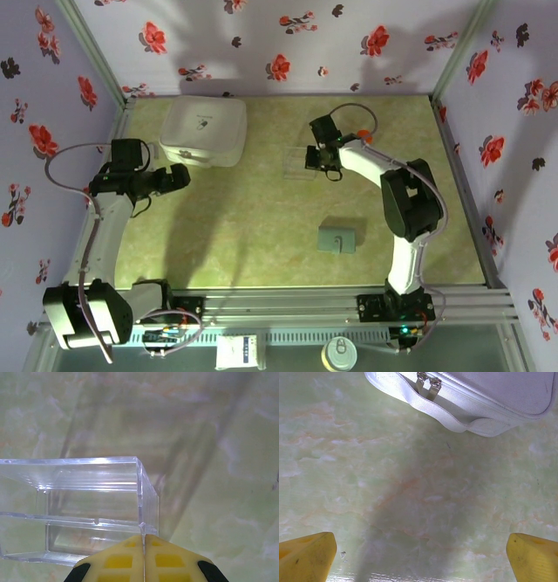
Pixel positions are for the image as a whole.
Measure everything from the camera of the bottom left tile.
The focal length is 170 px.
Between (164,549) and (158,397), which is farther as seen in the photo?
(158,397)

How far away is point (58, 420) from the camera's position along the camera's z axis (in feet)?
0.52

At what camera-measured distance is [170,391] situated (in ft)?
0.45

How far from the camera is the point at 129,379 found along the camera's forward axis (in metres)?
0.14

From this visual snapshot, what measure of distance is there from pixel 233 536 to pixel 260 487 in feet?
0.14

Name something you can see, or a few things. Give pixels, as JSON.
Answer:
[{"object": "clear box", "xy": [87, 499]}]

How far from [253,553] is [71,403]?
0.637 feet

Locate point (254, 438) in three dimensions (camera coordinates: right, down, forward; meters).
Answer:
(0.083, -0.028, 0.123)

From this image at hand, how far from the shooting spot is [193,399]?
0.13 m

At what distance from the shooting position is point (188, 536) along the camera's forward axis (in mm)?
133

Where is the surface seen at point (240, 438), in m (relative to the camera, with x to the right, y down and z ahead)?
(0.074, -0.029, 0.125)

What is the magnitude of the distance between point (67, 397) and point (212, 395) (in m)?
0.13

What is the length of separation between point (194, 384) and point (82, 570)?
142 millimetres

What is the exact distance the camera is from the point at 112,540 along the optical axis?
0.480ft

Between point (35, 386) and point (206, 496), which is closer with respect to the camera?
point (206, 496)

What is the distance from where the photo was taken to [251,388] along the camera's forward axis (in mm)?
123

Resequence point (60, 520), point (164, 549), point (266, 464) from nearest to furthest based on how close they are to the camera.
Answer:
point (164, 549), point (266, 464), point (60, 520)

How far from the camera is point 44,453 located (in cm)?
16.1
